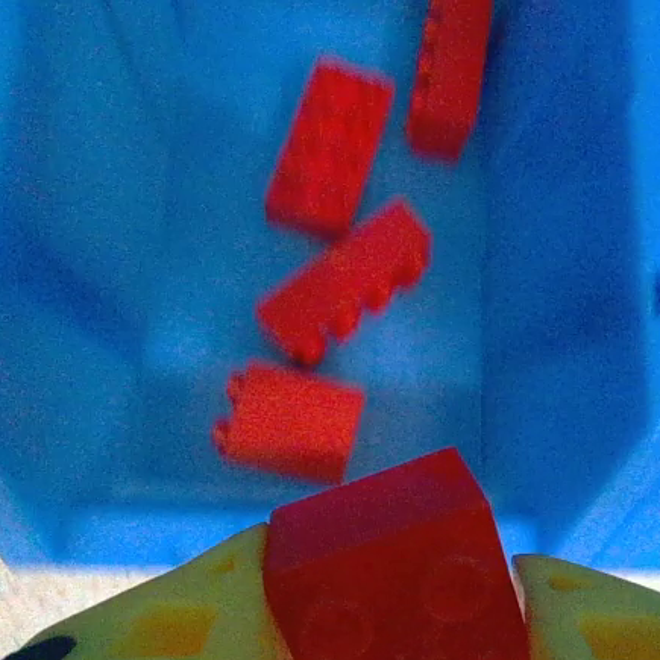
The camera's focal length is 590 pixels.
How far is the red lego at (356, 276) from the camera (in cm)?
20.7
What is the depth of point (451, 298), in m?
0.235
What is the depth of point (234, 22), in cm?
24.2
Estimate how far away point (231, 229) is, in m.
0.227
